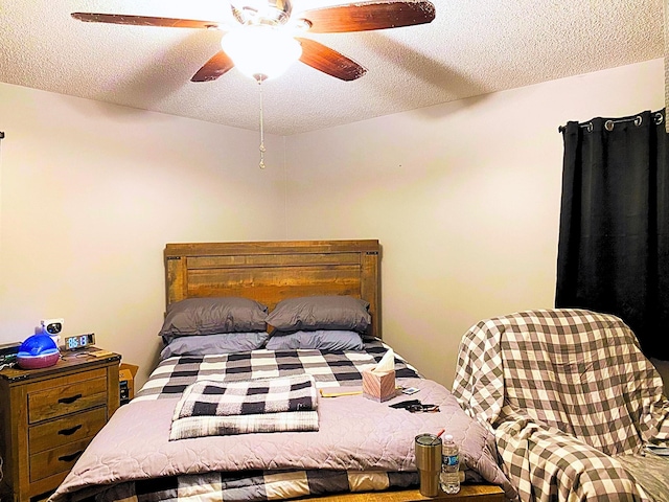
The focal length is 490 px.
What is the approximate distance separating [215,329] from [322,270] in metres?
0.91

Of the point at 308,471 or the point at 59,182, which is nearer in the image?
the point at 308,471

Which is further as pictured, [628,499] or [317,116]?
[317,116]

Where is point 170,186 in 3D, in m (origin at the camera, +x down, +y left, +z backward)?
(-0.48, 1.21, -3.60)

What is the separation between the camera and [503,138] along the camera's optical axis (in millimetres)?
3109

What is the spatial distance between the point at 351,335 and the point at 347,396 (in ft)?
3.32

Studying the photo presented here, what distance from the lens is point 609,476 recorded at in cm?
164

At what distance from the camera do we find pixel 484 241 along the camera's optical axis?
321 cm

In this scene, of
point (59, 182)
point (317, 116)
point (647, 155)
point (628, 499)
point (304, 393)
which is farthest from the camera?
point (317, 116)

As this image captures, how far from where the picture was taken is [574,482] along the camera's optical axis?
167cm

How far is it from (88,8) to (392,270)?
99.9 inches

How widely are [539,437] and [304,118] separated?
2.74 m

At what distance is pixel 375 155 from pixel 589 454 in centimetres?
258

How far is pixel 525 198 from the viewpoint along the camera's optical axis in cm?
303

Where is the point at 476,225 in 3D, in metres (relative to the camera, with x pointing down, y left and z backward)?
(-0.17, -0.95, -3.25)

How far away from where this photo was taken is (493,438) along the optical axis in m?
2.02

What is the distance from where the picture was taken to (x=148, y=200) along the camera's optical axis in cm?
347

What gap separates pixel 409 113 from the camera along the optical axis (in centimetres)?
356

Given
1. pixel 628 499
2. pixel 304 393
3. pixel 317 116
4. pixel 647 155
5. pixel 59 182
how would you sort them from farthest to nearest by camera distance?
pixel 317 116
pixel 59 182
pixel 647 155
pixel 304 393
pixel 628 499

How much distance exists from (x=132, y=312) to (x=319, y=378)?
162 cm

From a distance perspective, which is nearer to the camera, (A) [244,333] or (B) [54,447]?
(B) [54,447]

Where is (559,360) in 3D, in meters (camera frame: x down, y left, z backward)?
(0.52, -1.06, -2.29)

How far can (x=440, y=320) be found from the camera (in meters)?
3.46
